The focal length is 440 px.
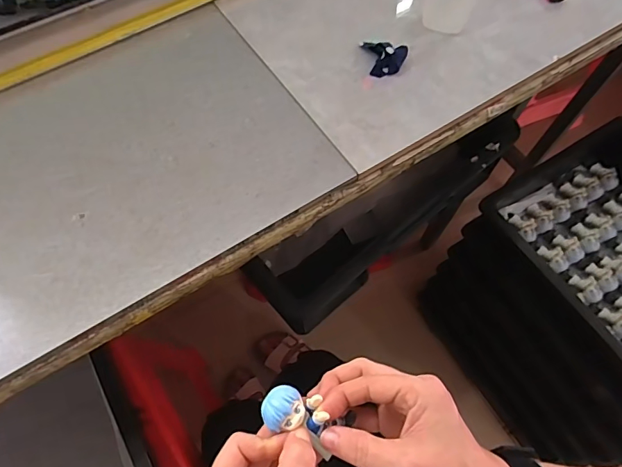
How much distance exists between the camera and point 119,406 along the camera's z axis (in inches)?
19.13

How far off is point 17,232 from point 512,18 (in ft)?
1.64

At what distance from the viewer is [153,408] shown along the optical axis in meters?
0.56

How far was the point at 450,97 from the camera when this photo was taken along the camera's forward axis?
0.42 m

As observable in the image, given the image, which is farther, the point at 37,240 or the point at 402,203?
the point at 402,203

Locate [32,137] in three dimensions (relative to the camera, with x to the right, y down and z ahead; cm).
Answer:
(-24.5, -8.3, 38.9)

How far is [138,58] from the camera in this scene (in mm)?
434

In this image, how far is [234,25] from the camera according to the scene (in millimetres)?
456

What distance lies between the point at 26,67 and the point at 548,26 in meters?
0.51

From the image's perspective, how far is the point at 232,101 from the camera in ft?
1.35

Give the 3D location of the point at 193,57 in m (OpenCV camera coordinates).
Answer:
(-0.114, -0.168, 0.438)

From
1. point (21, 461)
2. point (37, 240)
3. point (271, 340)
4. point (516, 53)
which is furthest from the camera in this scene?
point (271, 340)

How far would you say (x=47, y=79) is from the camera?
0.42 metres

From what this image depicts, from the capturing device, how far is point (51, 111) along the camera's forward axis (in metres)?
0.40

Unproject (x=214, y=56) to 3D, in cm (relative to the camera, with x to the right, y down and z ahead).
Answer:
(-9.3, -16.9, 43.8)

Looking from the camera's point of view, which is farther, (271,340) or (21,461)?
(271,340)

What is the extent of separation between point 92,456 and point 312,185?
45.4 cm

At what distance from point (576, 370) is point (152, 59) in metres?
0.70

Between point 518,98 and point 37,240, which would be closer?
point 37,240

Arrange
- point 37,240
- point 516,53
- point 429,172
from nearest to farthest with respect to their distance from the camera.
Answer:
point 37,240
point 516,53
point 429,172

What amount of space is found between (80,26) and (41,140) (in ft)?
0.40

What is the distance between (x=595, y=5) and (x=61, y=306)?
572 millimetres

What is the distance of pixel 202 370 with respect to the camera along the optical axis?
0.99 meters
